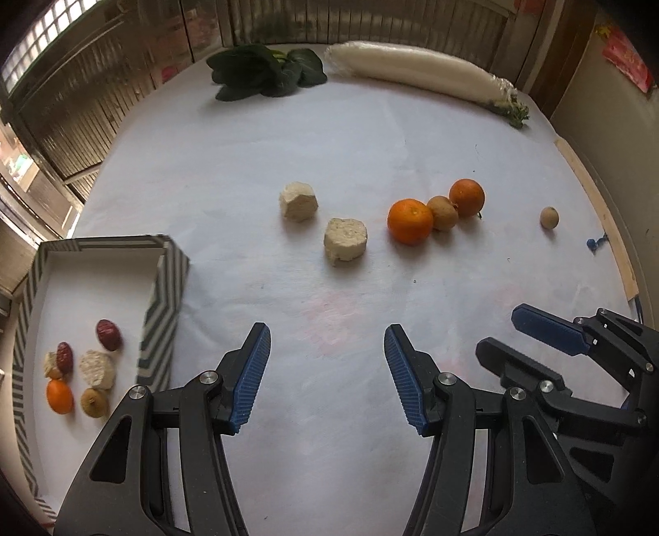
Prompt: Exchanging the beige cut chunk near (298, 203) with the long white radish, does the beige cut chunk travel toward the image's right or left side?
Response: right

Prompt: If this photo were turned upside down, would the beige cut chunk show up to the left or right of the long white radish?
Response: right

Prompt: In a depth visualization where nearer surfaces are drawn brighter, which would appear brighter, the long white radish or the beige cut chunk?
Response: the beige cut chunk

